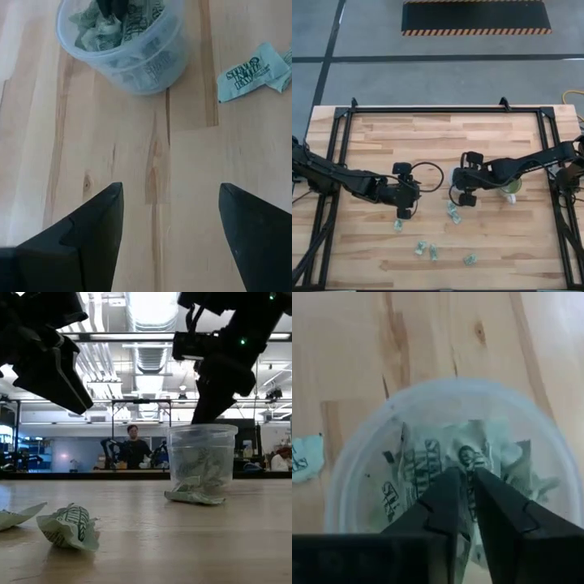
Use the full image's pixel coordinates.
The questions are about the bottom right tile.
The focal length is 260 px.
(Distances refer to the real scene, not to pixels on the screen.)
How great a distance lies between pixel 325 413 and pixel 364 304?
0.286 ft

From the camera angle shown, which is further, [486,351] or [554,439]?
[486,351]

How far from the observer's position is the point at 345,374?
18.5cm

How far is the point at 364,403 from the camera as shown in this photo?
185 mm

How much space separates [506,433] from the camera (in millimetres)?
115

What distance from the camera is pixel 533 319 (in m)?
0.230

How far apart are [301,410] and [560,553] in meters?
0.175

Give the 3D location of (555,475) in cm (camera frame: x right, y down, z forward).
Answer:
(5.3, 1.7, 11.7)

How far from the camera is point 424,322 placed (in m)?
0.205

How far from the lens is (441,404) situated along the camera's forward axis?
0.110m

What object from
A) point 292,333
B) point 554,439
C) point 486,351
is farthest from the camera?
point 486,351

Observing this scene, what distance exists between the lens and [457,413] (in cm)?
11.3

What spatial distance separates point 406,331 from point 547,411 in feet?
0.426

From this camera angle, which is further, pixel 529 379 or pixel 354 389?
pixel 529 379

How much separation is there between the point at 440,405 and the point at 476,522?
0.166ft

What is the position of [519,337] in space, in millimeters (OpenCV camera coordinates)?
(70, -86, 223)

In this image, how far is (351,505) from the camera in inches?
3.78
